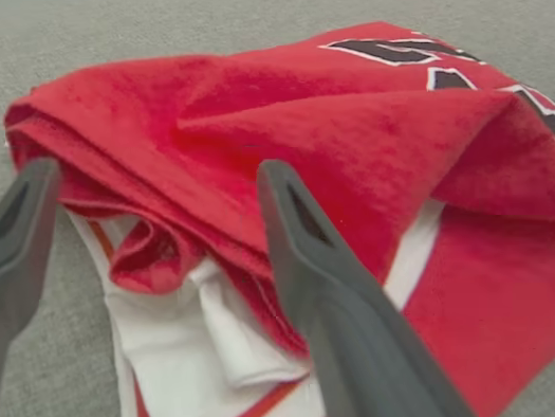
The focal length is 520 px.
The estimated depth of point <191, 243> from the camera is 13.9 cm.
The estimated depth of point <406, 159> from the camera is 15.6 cm.
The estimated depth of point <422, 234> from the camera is 18.8 cm.
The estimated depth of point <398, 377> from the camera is 7.0 cm.
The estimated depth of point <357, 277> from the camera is 8.3 cm.
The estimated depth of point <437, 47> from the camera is 23.6 cm.
